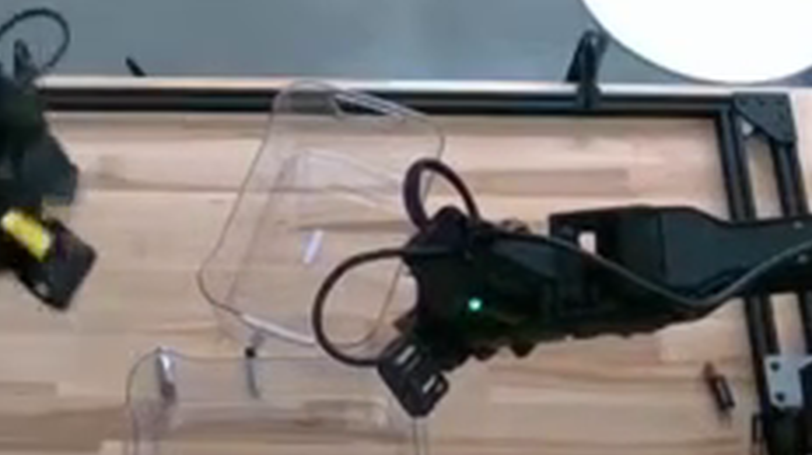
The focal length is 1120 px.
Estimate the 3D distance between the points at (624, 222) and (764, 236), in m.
0.083
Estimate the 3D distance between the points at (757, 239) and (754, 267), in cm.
1.9
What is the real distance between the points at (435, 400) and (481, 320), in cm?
6.6
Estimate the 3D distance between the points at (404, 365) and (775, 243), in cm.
25.6
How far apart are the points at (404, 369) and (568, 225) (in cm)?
15.3
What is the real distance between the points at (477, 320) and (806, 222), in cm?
22.8
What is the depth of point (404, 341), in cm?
80.2
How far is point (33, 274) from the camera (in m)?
0.846
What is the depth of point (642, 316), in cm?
69.4
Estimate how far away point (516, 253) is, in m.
0.692
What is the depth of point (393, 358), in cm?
79.2
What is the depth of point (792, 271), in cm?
66.9
